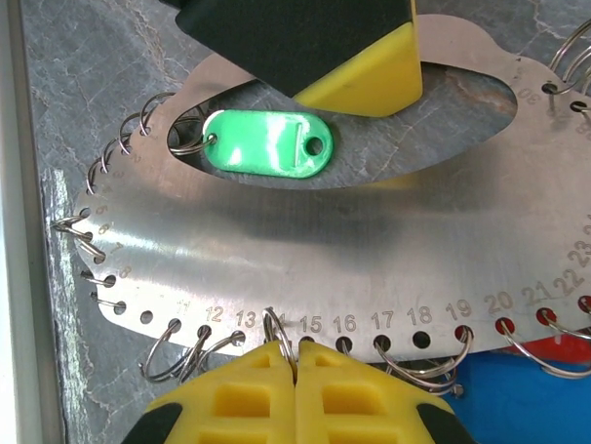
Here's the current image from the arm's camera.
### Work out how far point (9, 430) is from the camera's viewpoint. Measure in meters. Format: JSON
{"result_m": 0.138}

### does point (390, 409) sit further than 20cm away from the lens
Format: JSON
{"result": false}

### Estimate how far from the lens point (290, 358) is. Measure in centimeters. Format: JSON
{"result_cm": 8.2}

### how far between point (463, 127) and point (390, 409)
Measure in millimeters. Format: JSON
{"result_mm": 92}

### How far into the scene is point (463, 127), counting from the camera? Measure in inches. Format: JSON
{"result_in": 4.7}

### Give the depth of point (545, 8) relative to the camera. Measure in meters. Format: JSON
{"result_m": 0.123}

